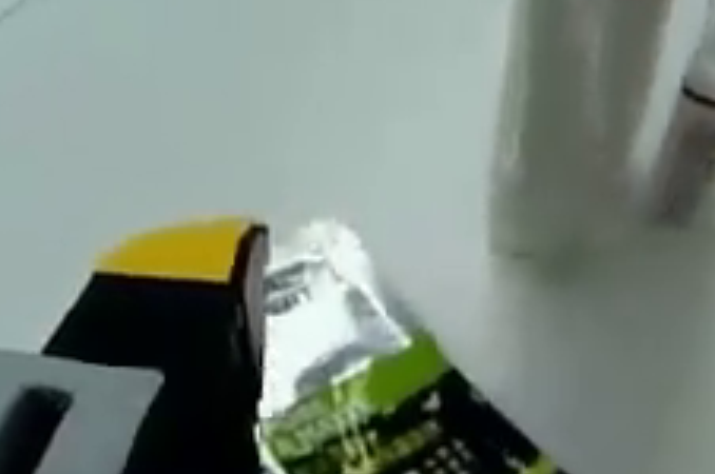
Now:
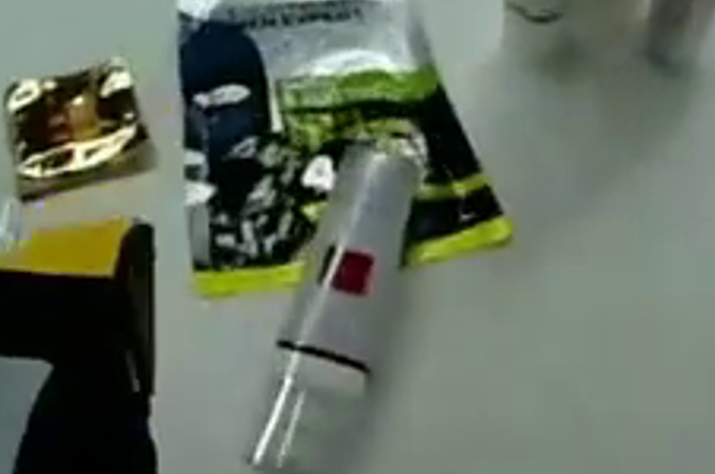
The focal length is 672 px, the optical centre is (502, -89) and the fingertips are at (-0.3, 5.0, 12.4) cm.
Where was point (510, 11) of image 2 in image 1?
[502, 253]
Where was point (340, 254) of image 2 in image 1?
out of view
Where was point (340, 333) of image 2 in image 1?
out of view
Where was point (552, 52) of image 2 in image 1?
[552, 255]
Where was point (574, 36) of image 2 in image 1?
[575, 232]
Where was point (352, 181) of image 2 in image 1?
out of view
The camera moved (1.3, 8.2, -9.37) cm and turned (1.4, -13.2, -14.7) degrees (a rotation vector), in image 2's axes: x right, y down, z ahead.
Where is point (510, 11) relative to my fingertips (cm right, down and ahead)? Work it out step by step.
In image 1: (502, 253)
Lens distortion: too large to triangulate
Depth ~ 30.3 cm
Right of the camera = (x - centre x) * depth / focal length = (510 - 502) * 30.3 / 672 = 0.4 cm
Down from the camera = (y - centre y) * depth / focal length = (11 - (-89)) * 30.3 / 672 = 4.5 cm
From the fingertips = (right, down, depth) - fingertips = (0.4, 4.5, 30.3) - (-0.3, 5.0, 12.4) = (0.7, -0.5, 17.9) cm
Between the fingers? no
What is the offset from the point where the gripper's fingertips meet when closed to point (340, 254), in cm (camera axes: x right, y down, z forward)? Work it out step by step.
In image 1: out of view, so can't triangulate
Depth ~ 18.6 cm
Right of the camera ~ -5.1 cm
Down from the camera ~ 10.7 cm
From the fingertips = (right, down, depth) - fingertips = (-5.1, 10.7, 18.6) - (-0.3, 5.0, 12.4) = (-4.8, 5.7, 6.2) cm
Between the fingers? no
